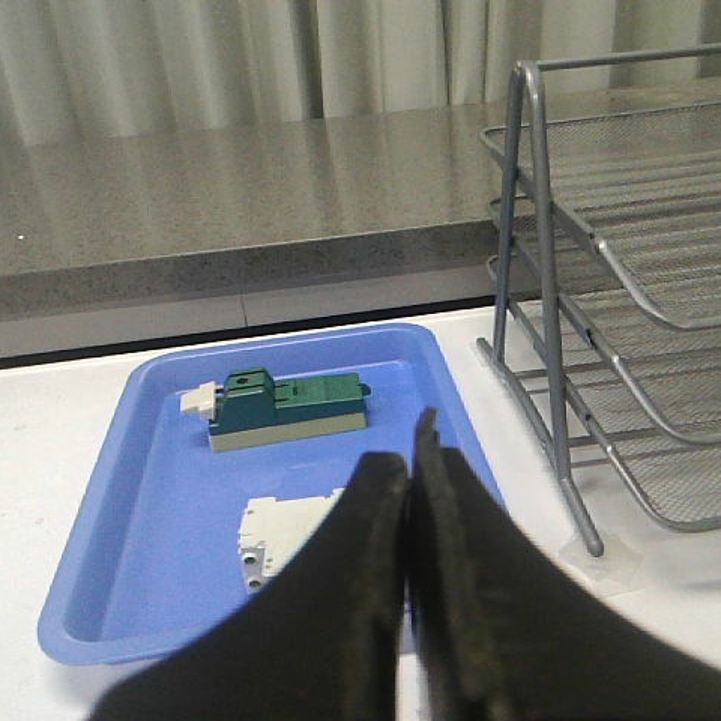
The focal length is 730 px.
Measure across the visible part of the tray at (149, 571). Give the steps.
True span ≈ 29.5 cm
Edges: (65, 549), (448, 373)
Span in pixels = √((448 − 65)² + (549 − 373)²) = 422 px
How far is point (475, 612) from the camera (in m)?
0.072
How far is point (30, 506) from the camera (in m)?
0.526
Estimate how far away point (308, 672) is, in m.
0.064
